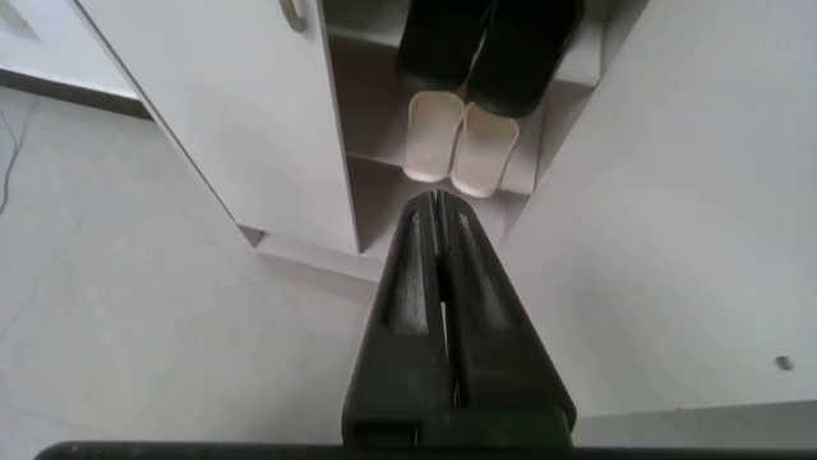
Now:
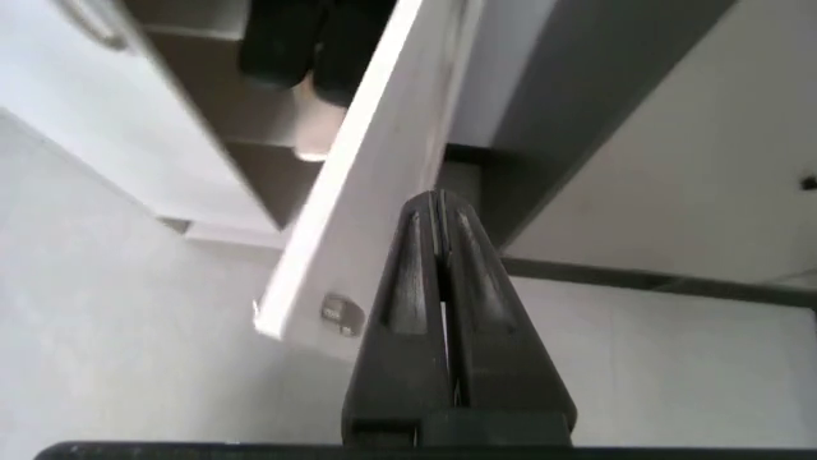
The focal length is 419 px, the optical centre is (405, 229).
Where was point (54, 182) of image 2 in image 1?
[159, 182]
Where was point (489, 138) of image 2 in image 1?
hidden
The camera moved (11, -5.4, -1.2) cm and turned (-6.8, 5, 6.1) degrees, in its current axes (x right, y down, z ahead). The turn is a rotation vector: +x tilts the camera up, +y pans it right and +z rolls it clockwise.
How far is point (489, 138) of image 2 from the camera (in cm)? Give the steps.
In image 1: hidden, so can't triangulate
Estimated depth ≈ 96.0 cm
